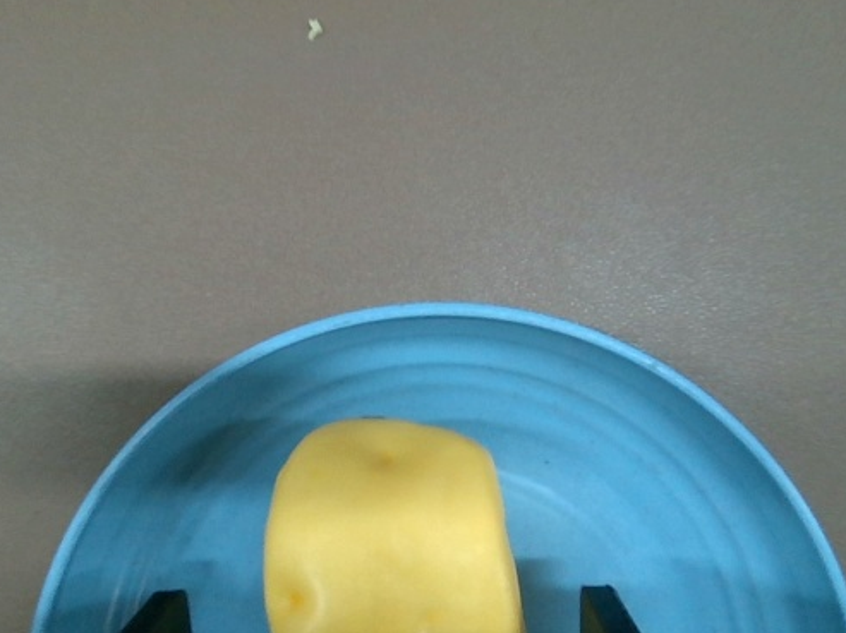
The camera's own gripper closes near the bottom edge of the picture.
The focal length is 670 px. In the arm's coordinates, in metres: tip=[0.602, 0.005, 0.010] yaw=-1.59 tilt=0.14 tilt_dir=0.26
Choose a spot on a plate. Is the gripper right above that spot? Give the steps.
Plate: at (639, 489)
Where the gripper would land: (387, 613)
Gap right in the picture ≈ 0.064 m
Gap up in the picture ≈ 0.029 m
Picture right, in the arm's axes = (cos(yaw), sin(yaw)) = (cos(-1.59), sin(-1.59)) = (-0.019, -1.000)
Picture up, in the arm's axes = (-sin(yaw), cos(yaw)) = (1.000, -0.019)
Move = gap right × picture right + gap up × picture up = 0.064 × (-0.019, -1.000) + 0.029 × (1.000, -0.019) = (0.028, -0.065) m
New position = tip + move = (0.602, 0.005) + (0.028, -0.065) = (0.630, -0.060) m
Distance to move = √(0.028² + (-0.065)²) = 0.071 m
Lined up (within 0.02 m)? 0.071 ≥ 0.02, so no
